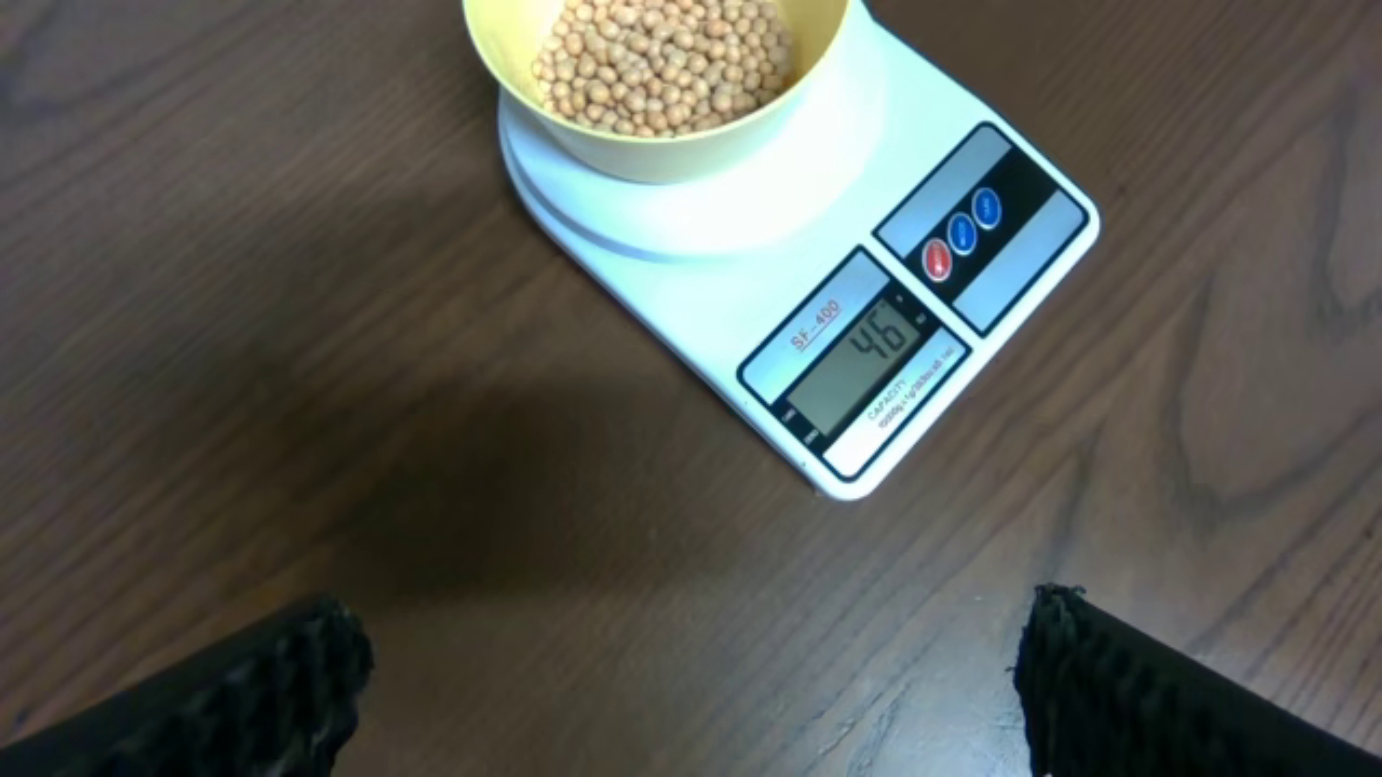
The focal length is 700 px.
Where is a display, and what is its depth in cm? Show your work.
Position in the image: (875, 344)
Endpoints: (808, 417), (904, 315)
Size in pixels = sqrt((904 - 808)^2 + (417 - 315)^2) = 140 px
Actual size ≈ 5.2 cm
Distance from the camera = focal length * actual size / size in pixels = 700 * 5.2 / 140 = 26.0 cm
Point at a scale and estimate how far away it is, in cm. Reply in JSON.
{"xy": [836, 270], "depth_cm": 25.2}
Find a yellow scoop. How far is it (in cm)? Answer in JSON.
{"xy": [664, 165], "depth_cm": 21.6}
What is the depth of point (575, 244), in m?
0.26
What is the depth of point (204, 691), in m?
0.07
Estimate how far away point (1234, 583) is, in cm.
24.2
